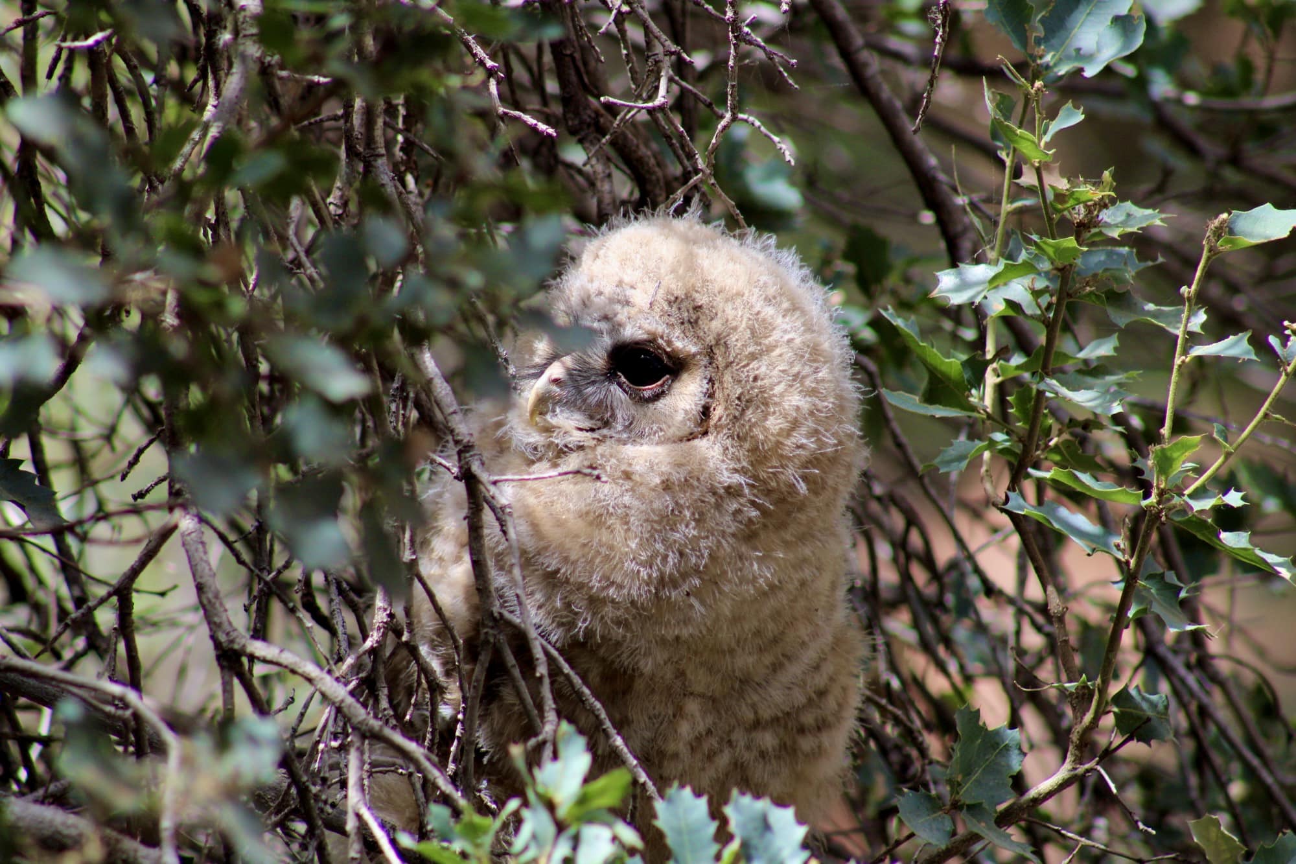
The real-world width of the fluffy owl chick @ [683, 518] is close to 13.5 cm.
The green stem @ [1187, 318] is roughly 0.3 cm across.
The actual length of the green leaf @ [1066, 524] is close to 3.8 cm.
The green stem @ [1187, 318] lies at a distance from the green leaf @ [1066, 524] of about 7.1 cm.
